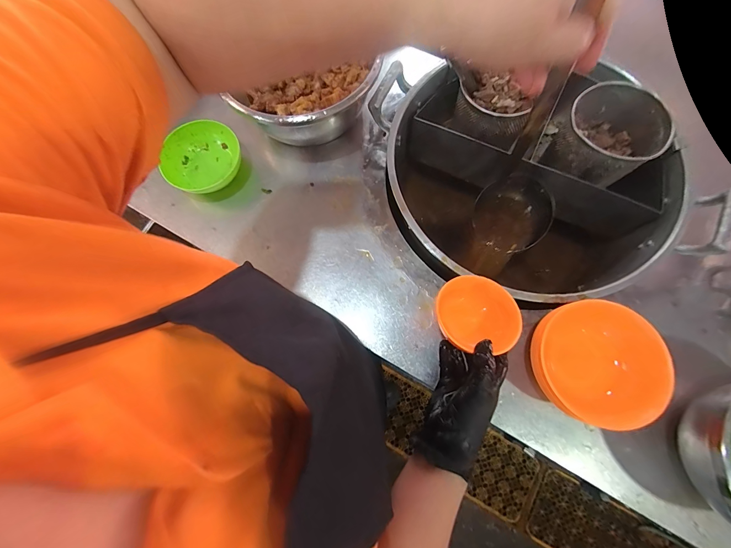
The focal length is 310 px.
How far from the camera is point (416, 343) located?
47.8 cm

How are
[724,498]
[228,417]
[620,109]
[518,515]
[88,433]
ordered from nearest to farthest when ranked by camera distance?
[88,433], [228,417], [724,498], [620,109], [518,515]

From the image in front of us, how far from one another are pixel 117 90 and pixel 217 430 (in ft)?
0.676

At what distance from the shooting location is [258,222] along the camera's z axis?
20.94 inches

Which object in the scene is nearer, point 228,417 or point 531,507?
point 228,417

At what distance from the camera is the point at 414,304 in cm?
49.4

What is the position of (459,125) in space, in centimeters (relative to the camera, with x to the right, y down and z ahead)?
(17.5, -27.8, 57.7)

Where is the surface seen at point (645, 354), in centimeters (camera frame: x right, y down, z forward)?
(34.7, 10.0, 38.3)

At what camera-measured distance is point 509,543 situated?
4.219 ft

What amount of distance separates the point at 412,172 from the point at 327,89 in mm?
259

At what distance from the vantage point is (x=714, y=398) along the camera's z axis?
39.9 centimetres

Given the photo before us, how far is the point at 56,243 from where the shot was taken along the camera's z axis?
150mm

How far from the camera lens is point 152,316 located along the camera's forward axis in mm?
187

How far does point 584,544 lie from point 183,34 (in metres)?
1.859

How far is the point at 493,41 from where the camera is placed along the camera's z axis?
0.200m

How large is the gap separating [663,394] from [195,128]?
78.3 centimetres

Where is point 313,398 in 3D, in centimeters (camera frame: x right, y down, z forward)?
(-4.1, 9.7, 24.2)

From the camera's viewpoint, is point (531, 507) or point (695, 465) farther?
point (531, 507)

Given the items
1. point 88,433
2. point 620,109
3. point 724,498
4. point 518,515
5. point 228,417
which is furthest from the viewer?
point 518,515

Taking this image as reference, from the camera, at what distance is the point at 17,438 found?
0.372 ft

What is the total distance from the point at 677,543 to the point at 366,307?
1.692m

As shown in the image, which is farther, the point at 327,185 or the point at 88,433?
the point at 327,185

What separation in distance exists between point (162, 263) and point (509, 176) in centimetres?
52.5
